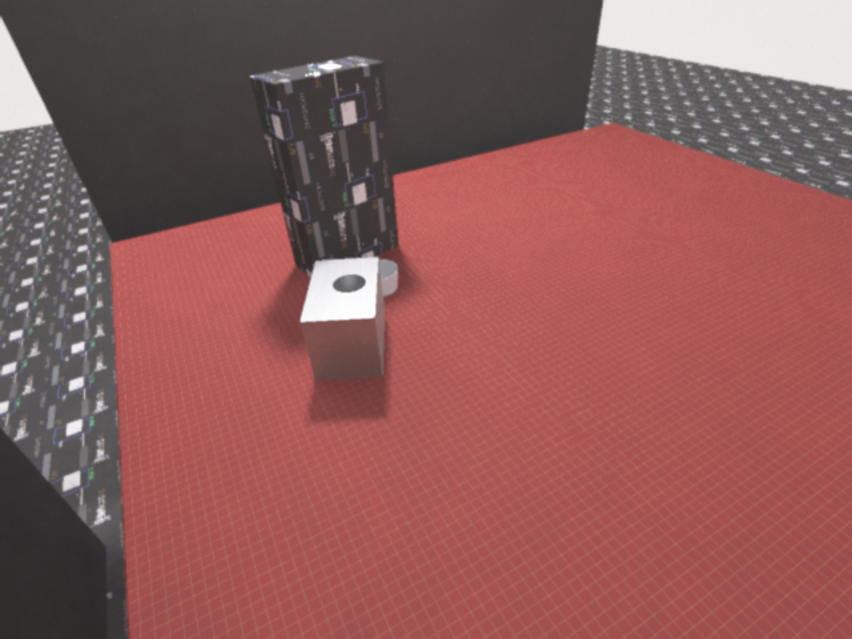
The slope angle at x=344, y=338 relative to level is 90 degrees.
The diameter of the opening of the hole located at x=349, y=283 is 0.034 m.
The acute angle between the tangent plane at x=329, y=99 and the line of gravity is 0 degrees.
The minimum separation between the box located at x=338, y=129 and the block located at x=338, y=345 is 0.077 m.
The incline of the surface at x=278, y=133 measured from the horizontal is 89 degrees.
